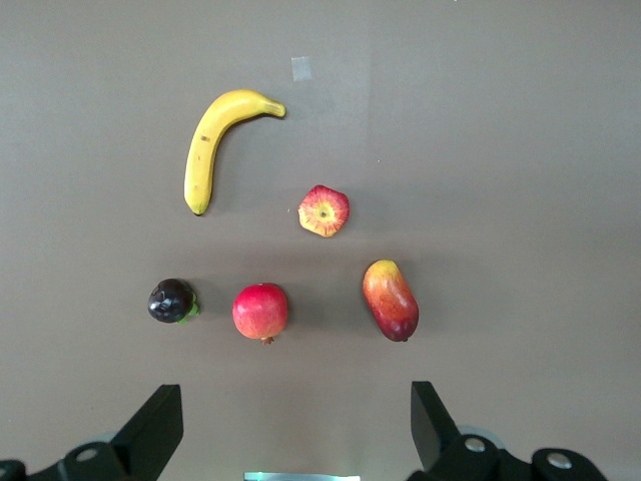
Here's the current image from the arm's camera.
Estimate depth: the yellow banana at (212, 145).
The yellow banana at (212, 145) has a depth from the camera of 20.0 inches.
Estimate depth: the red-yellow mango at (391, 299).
The red-yellow mango at (391, 299) has a depth from the camera of 20.6 inches.
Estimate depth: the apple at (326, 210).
The apple at (326, 210) has a depth from the camera of 19.6 inches.
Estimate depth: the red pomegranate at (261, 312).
The red pomegranate at (261, 312) has a depth from the camera of 20.7 inches.
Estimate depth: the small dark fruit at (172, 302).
The small dark fruit at (172, 302) has a depth from the camera of 21.3 inches.
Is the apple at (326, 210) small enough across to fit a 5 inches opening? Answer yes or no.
Yes.
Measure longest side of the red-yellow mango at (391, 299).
Measured end to end, the red-yellow mango at (391, 299) is approximately 4.5 inches.
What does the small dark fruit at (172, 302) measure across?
The true width of the small dark fruit at (172, 302) is 2.3 inches.
